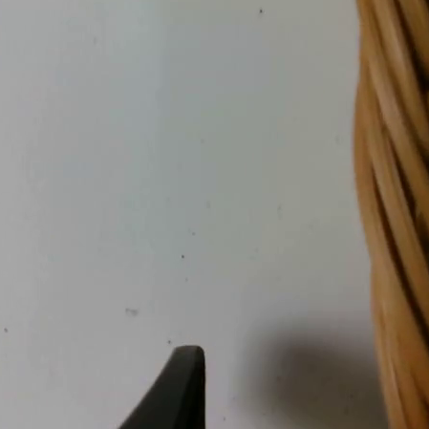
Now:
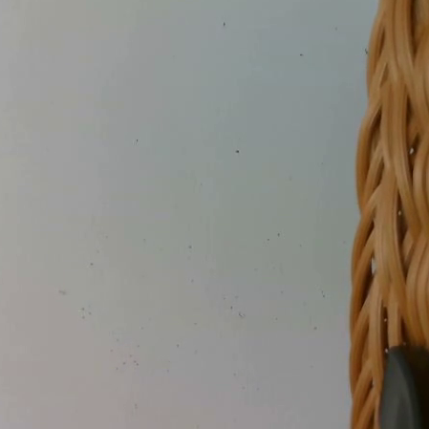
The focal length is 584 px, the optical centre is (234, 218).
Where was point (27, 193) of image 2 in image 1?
[64, 128]
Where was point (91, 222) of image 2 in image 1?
[181, 178]
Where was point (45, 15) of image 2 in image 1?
out of view
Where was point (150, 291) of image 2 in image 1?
[295, 306]
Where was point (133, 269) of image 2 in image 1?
[262, 265]
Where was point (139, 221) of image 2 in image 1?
[271, 173]
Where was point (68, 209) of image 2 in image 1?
[139, 156]
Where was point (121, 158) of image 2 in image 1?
[234, 53]
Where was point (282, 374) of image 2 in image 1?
out of view
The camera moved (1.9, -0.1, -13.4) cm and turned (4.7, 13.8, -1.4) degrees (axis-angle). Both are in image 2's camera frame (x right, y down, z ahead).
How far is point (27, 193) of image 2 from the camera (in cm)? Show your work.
In image 1: (64, 128)
Lens distortion: small
Without the rotation = (64, 128) rotated by (-4.7, -13.8, 1.4) degrees = (-99, 163)
Parallax in x = -99 - 27 = -126 px
Pixels from centre = -99 - 234 = -333 px
Depth = (focal length · move right - pixels from centre · move ahead) / parallax = (584 · 1.9 - (-333) · (-13.4)) / (-126) = (1109.6 - 4462.2) / (-126) = -3352.6 / (-126) = 26.6 cm
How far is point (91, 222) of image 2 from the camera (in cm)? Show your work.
In image 1: (181, 178)
Lens distortion: small
Without the rotation = (181, 178) rotated by (-4.7, -13.8, 1.4) degrees = (34, 222)
Parallax in x = 34 - 91 = -57 px
Pixels from centre = 34 - 234 = -200 px
Depth = (focal length · move right - pixels from centre · move ahead) / parallax = (584 · 1.9 - (-200) · (-13.4)) / (-57) = (1109.6 - 2680) / (-57) = -1570.4 / (-57) = 27.6 cm
